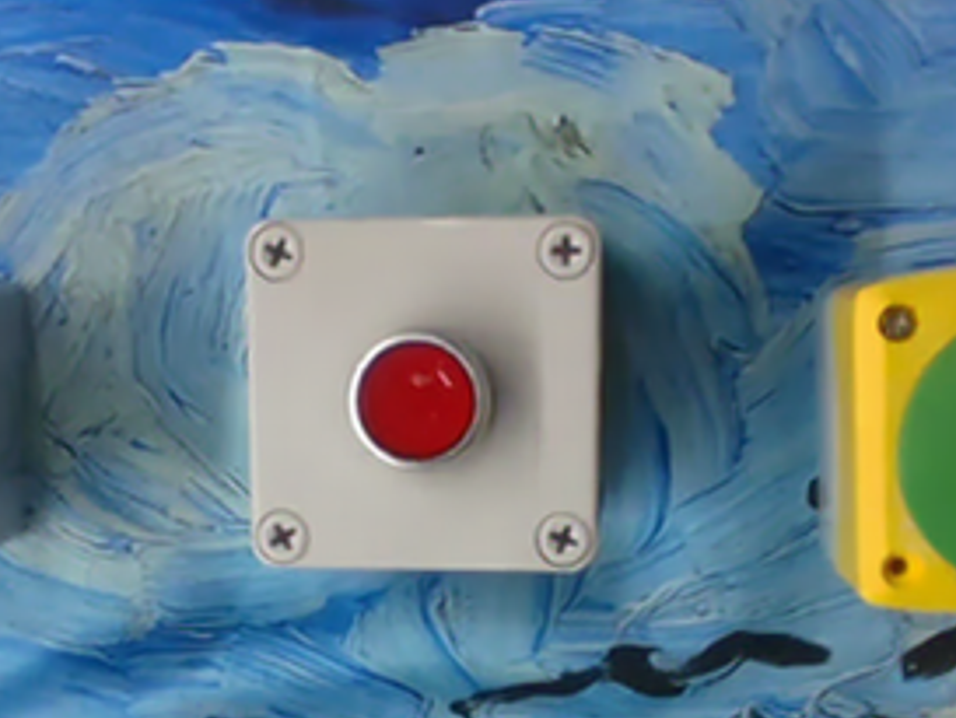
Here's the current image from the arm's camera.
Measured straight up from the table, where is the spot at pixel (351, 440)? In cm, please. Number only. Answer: 8.2
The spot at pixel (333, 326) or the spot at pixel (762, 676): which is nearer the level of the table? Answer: spot at pixel (762, 676)
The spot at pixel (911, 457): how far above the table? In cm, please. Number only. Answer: 8.1
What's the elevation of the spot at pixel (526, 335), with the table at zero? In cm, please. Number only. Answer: 8.1
